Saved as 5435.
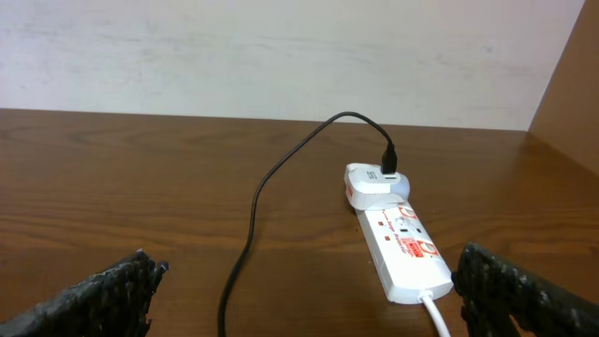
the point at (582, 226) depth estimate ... 0.399 m
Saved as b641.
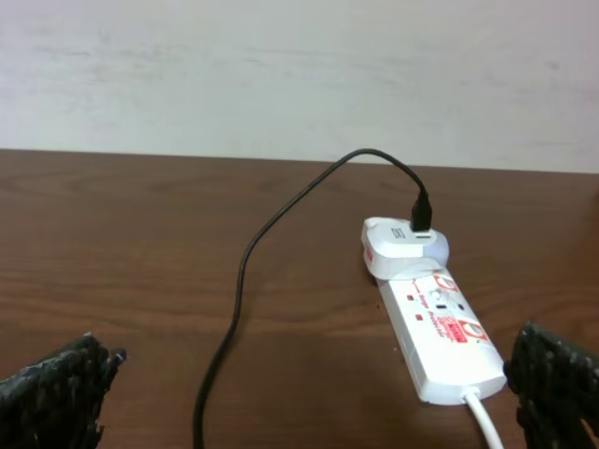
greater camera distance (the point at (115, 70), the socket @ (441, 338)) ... the point at (115, 70)
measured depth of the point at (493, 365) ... 0.285 m
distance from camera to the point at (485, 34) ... 0.549 m
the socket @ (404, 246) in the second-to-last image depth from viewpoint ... 0.308 m
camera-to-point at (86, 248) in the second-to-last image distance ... 0.310 m
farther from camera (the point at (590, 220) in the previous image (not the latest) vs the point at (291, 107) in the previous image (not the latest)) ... the point at (291, 107) in the previous image (not the latest)
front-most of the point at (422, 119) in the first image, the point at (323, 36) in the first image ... the point at (323, 36) in the first image
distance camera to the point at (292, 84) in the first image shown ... 0.593 m
